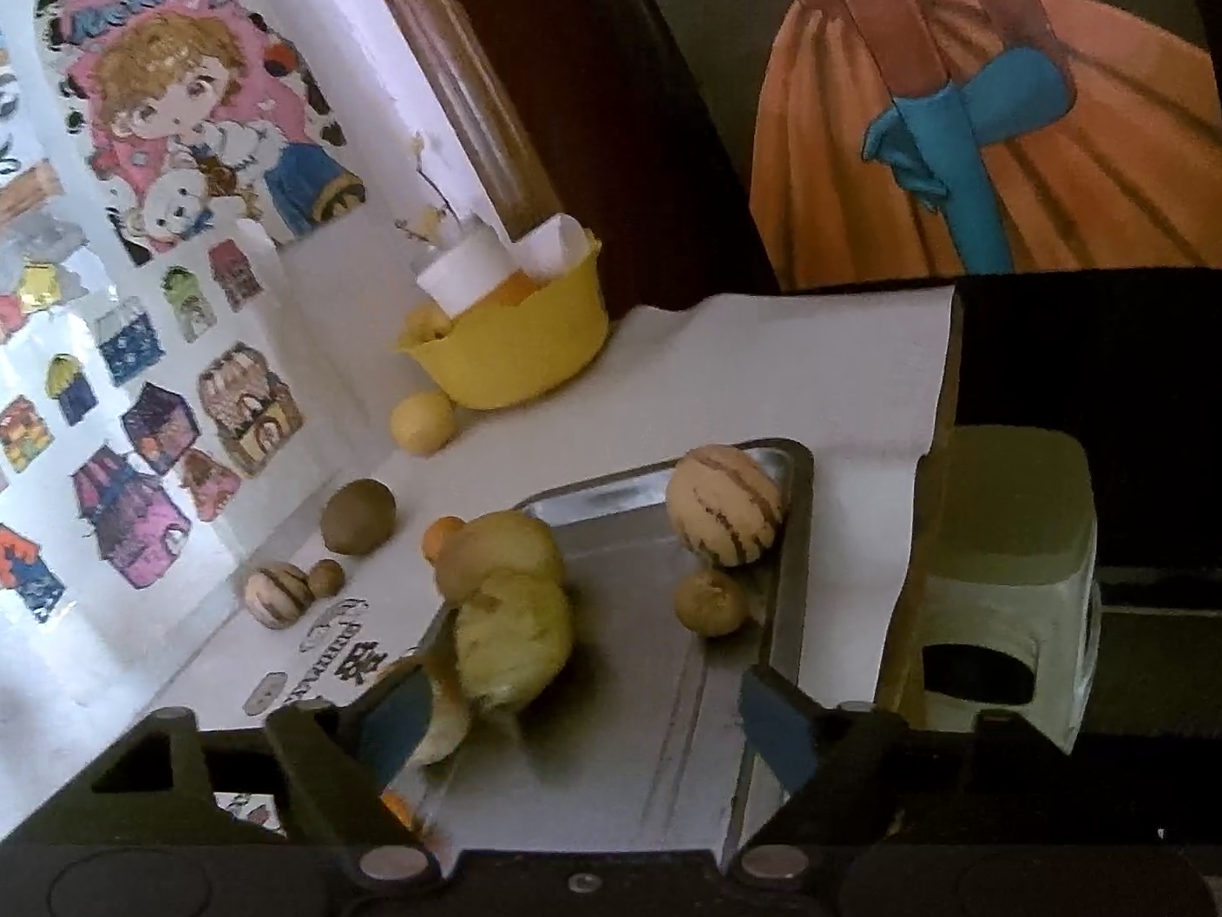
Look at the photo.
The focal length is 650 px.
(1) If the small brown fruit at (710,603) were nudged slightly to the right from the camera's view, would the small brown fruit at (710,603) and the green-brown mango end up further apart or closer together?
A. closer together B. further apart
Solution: B.
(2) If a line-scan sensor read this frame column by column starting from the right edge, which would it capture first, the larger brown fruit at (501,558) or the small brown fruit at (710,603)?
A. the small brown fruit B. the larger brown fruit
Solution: A.
